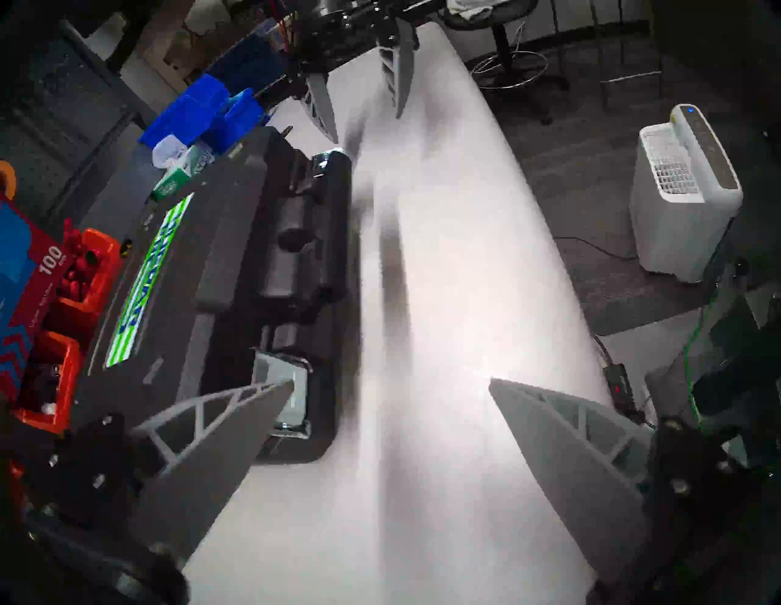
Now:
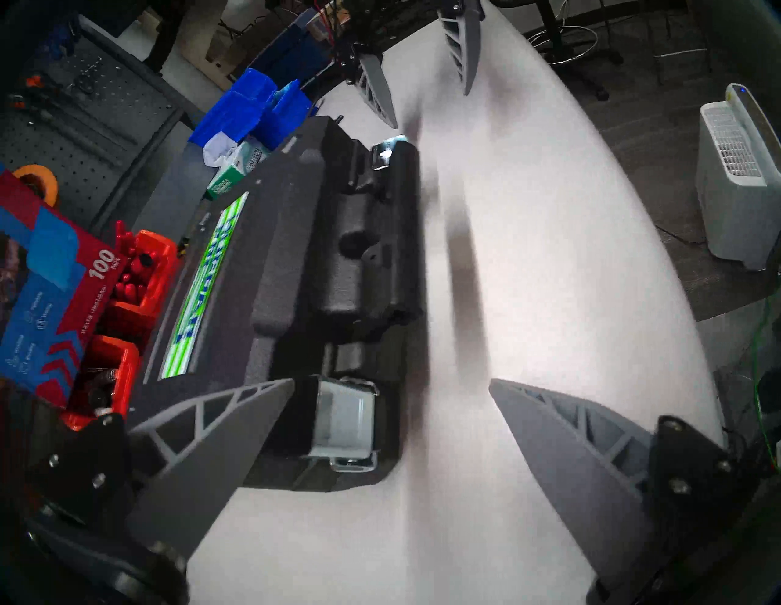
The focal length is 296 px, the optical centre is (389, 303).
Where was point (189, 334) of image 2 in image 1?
[133, 324]
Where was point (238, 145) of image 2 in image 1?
[187, 148]
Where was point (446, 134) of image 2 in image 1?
[384, 151]
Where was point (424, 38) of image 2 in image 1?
[370, 60]
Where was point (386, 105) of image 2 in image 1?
[328, 121]
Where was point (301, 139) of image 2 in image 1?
[247, 146]
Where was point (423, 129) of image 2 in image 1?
[364, 144]
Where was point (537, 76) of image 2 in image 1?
[466, 103]
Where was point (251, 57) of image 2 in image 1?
[208, 62]
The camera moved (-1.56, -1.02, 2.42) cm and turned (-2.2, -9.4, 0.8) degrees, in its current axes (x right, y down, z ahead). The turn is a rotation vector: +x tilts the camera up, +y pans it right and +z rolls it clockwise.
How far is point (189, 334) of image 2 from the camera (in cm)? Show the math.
Match in image 1: (133, 324)
Lens distortion: too large to triangulate
Depth by eye ≈ 18.4 cm
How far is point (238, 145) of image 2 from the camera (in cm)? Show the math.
Match in image 1: (187, 148)
Lens distortion: too large to triangulate
Depth by eye ≈ 56.2 cm
